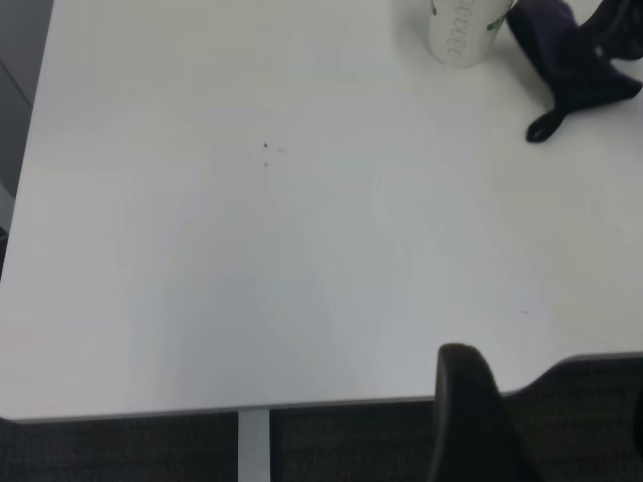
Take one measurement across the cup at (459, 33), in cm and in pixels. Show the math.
True span ≈ 6.2 cm
Edge pixels: (429, 33), (496, 33)
Span in the image = 496 − 429 = 67 px
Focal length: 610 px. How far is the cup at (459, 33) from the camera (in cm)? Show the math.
Depth = focal length × true span / span in the image = 610 × 6.2 / 67 = 56.4 cm
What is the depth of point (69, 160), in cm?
55.8
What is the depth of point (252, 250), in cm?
51.5
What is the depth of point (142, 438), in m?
1.26
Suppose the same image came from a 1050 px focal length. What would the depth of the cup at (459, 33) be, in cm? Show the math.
Depth = focal length × true span / span in the image = 1050 × 6.2 / 67 = 97.2 cm
